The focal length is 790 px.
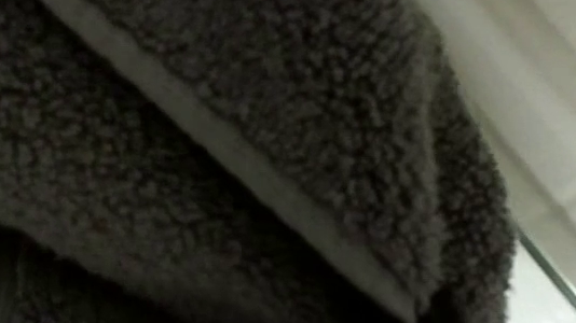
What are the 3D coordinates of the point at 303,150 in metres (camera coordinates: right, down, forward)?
(0.002, -0.002, 0.130)

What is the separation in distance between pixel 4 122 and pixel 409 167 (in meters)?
0.07

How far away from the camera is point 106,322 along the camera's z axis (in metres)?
0.15

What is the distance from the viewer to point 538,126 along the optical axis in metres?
0.33

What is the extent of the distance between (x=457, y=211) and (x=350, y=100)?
1.37 inches

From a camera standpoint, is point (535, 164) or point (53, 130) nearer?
point (53, 130)

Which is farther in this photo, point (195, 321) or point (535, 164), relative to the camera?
point (535, 164)

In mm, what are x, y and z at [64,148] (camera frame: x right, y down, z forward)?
(-37, -2, 132)

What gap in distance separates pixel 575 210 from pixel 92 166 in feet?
0.84

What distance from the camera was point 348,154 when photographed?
130 millimetres

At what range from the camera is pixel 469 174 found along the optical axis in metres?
0.15

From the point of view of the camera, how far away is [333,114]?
0.13 meters

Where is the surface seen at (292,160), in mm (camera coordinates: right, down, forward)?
(1, 0, 130)

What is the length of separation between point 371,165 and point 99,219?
0.154ft

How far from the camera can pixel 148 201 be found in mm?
133

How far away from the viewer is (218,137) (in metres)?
0.13

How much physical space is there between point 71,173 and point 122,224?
0.039ft

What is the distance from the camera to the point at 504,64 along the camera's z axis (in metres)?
0.33

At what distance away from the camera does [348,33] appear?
0.427ft

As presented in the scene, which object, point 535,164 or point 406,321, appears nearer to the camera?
point 406,321
